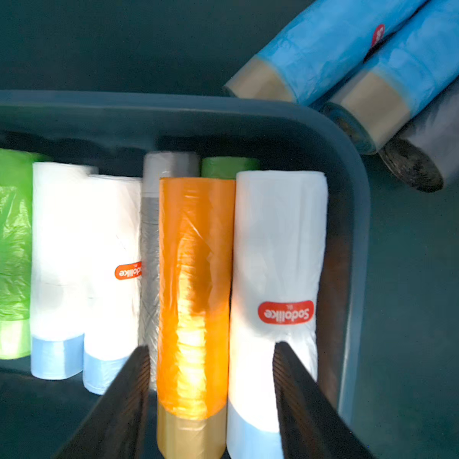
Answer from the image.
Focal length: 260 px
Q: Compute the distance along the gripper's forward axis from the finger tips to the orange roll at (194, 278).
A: 4.7 centimetres.
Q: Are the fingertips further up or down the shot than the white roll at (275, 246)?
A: Down.
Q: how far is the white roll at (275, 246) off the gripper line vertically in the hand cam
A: Up by 2.2 centimetres.
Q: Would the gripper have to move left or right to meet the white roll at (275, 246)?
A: Right.
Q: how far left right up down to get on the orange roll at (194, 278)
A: Left by 0.8 centimetres and up by 0.1 centimetres.
